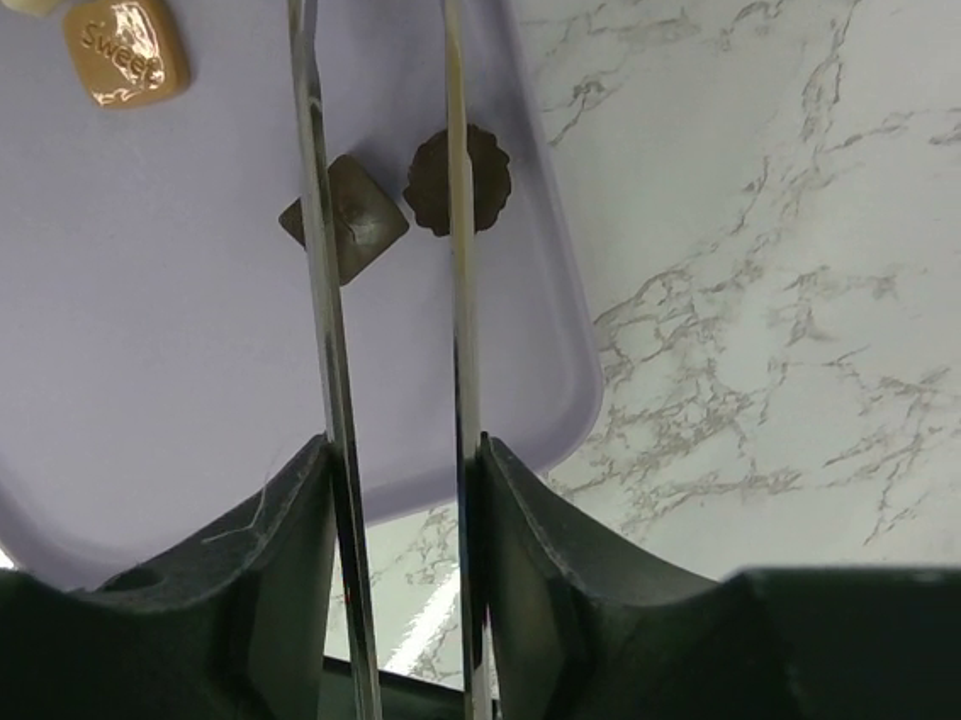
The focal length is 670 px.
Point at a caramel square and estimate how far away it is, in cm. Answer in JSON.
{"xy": [121, 38], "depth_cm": 16.5}
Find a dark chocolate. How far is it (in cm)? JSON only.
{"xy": [370, 221], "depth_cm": 17.7}
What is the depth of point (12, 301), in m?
0.205
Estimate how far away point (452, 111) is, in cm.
17.4
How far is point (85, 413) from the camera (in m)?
0.226
